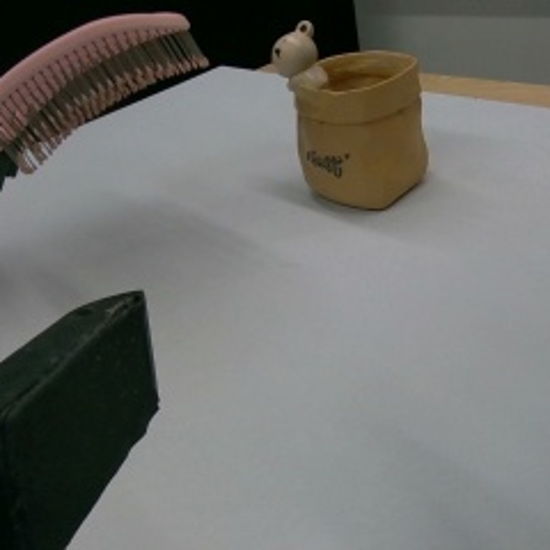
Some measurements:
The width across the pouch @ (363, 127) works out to 2.9 inches.
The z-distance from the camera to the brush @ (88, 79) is 10.0 inches.
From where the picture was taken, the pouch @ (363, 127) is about 11.0 inches away.
